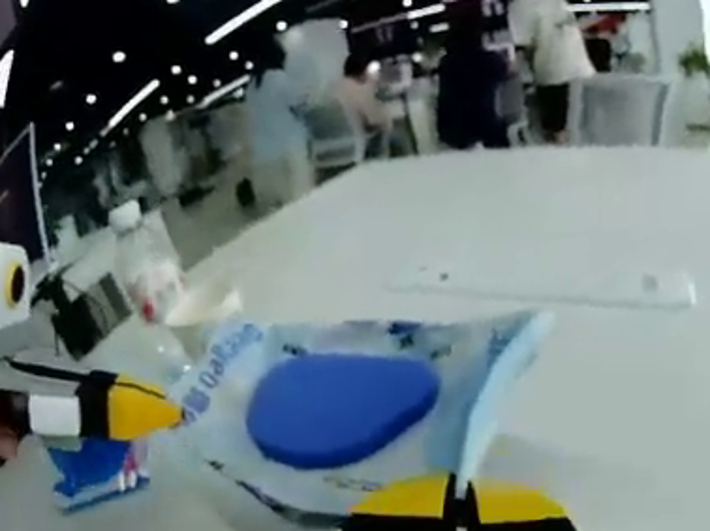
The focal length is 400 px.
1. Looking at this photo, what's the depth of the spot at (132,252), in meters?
about 0.34 m
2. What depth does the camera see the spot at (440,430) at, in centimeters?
about 14 cm
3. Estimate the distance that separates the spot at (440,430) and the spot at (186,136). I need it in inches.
about 212 in
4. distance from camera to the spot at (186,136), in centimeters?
about 470 cm
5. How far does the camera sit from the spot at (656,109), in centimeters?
about 107 cm
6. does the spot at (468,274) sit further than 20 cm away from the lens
yes
